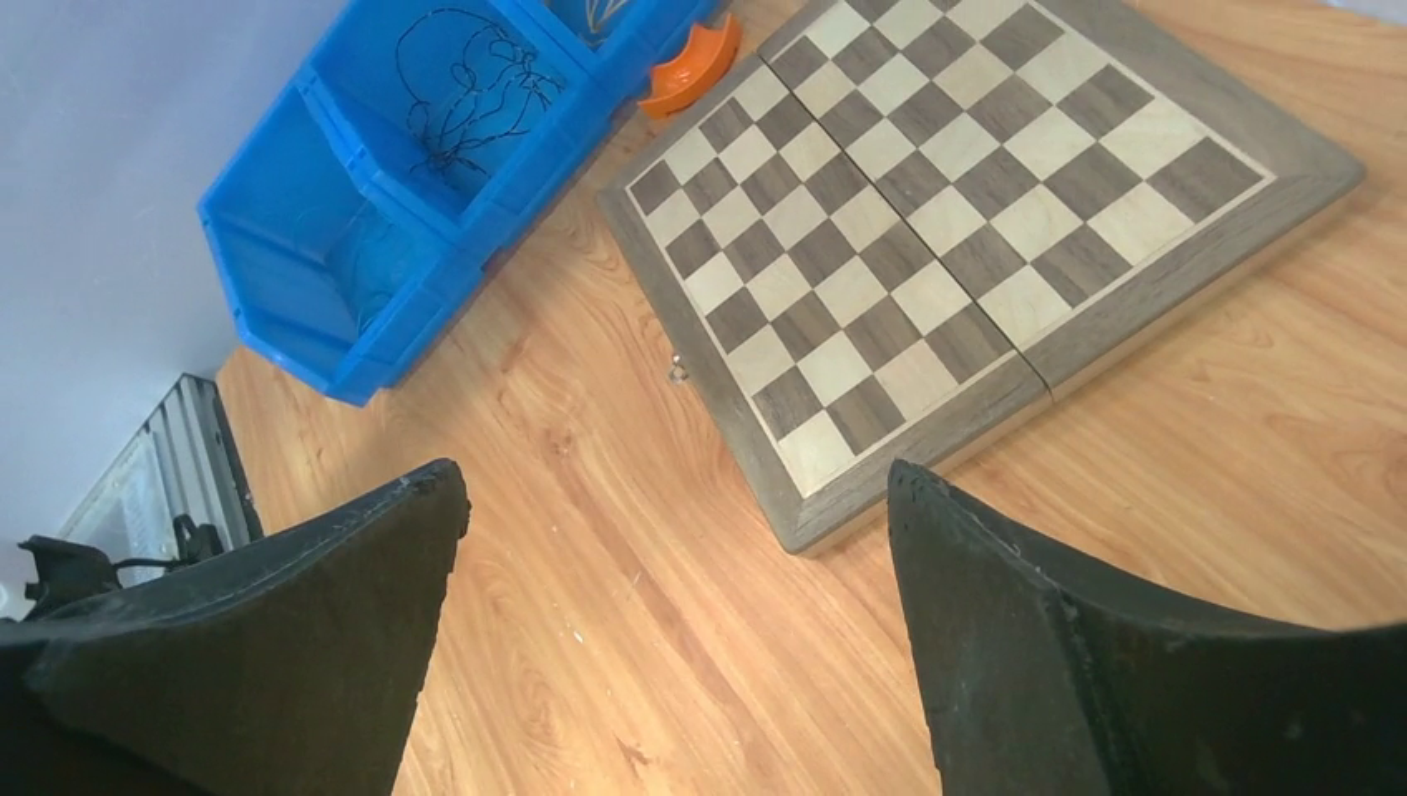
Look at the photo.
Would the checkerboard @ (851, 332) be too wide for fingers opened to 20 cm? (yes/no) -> no
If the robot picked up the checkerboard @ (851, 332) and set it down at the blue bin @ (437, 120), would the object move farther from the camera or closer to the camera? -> farther
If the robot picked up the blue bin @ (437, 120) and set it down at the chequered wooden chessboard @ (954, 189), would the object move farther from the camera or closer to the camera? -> closer
